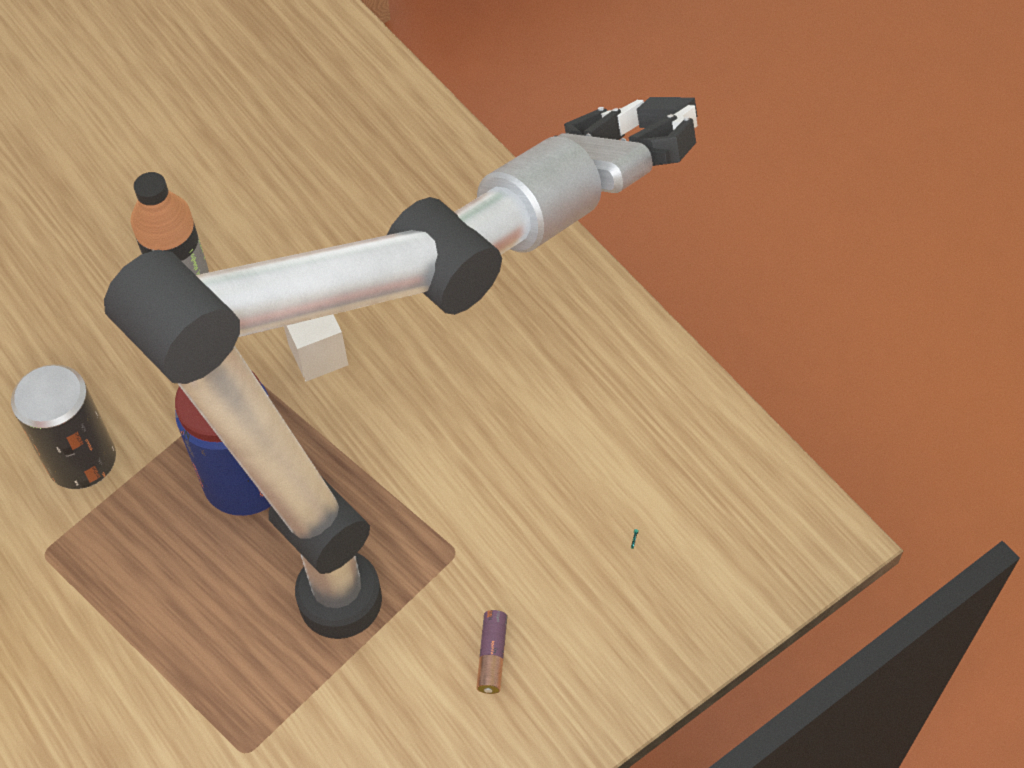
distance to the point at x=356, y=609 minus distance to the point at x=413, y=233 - 0.30 m
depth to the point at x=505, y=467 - 1.48 m
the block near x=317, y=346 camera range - 1.49 m
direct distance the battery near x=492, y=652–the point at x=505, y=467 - 0.20 m
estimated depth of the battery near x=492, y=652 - 1.36 m
